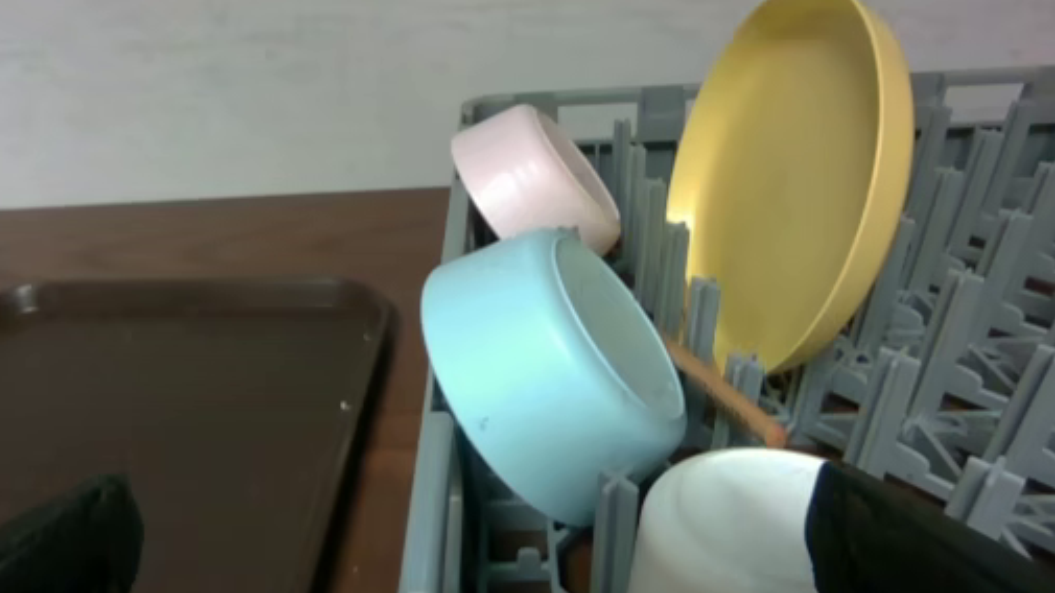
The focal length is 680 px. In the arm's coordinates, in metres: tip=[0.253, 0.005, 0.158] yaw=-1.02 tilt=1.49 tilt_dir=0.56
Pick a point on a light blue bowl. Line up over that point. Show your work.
Light blue bowl: pixel (546, 353)
Spot straight below the gripper: below the image
Offset right in the image ≈ 0.023 m
Offset up in the image ≈ 0.115 m
Image right, in the arm's axes = (cos(yaw), sin(yaw)) = (cos(-1.02), sin(-1.02)) = (0.523, -0.852)
Image up, in the arm's axes = (-sin(yaw), cos(yaw)) = (0.852, 0.523)
Move = offset right · image right + offset up · image up = 0.023 · (0.523, -0.852) + 0.115 · (0.852, 0.523) = (0.110, 0.041) m
Goal = tip + move = (0.253, 0.005) + (0.110, 0.041) = (0.363, 0.046) m
Length of the move = √(0.110² + 0.041²) = 0.117 m
Lined up before moving (within 0.02 m)? 0.117 ≥ 0.02, so no
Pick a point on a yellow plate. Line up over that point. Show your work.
Yellow plate: pixel (792, 163)
Spot straight below the gripper: below the image
Offset right in the image ≈ 0.154 m
Offset up in the image ≈ 0.245 m
Image right, in the arm's axes = (cos(yaw), sin(yaw)) = (cos(-1.02), sin(-1.02)) = (0.523, -0.852)
Image up, in the arm's axes = (-sin(yaw), cos(yaw)) = (0.852, 0.523)
Move = offset right · image right + offset up · image up = 0.154 · (0.523, -0.852) + 0.245 · (0.852, 0.523) = (0.289, -0.003) m
Goal = tip + move = (0.253, 0.005) + (0.289, -0.003) = (0.542, 0.002) m
Length of the move = √(0.289² + (-0.003)²) = 0.289 m
Lined up before moving (within 0.02 m)? 0.289 ≥ 0.02, so no
